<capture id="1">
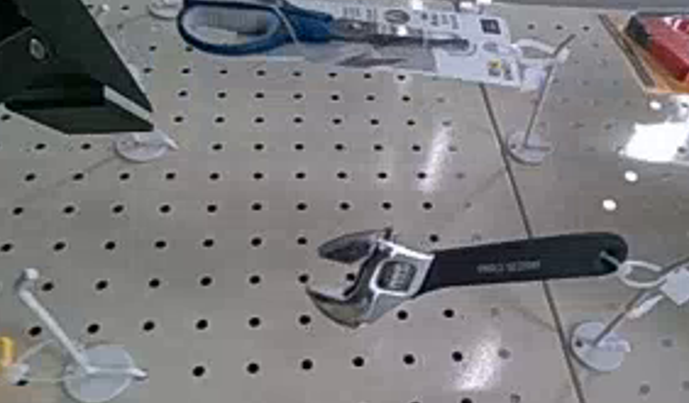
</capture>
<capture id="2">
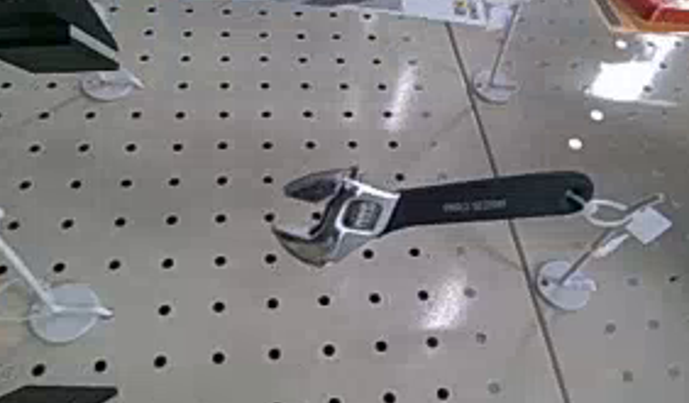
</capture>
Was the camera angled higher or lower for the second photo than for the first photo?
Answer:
lower
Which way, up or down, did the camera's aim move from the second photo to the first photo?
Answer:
up
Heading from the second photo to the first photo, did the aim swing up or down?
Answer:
up
